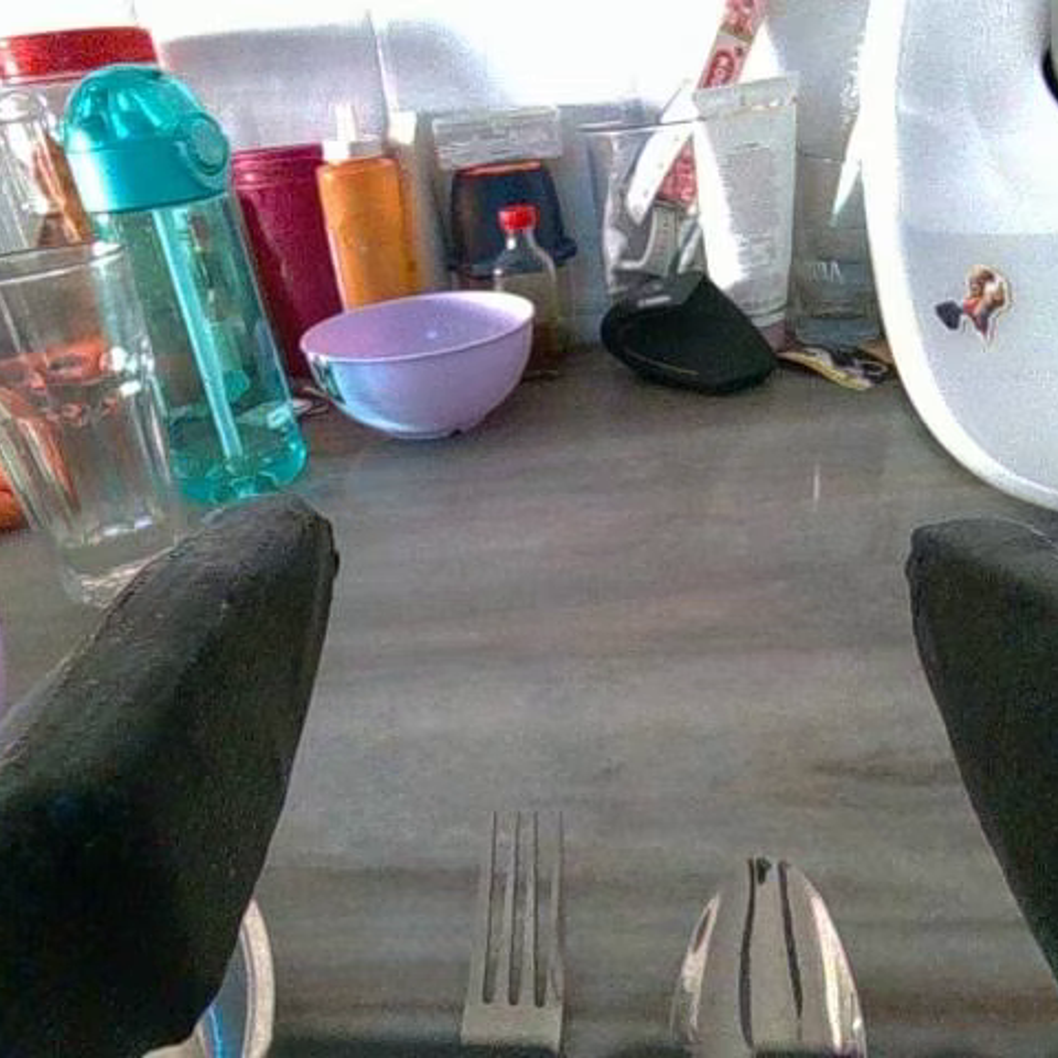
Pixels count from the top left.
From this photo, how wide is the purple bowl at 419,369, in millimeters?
117
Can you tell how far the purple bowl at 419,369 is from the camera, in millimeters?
475
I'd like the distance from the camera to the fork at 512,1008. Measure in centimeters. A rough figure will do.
20
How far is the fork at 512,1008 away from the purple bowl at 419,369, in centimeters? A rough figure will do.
34
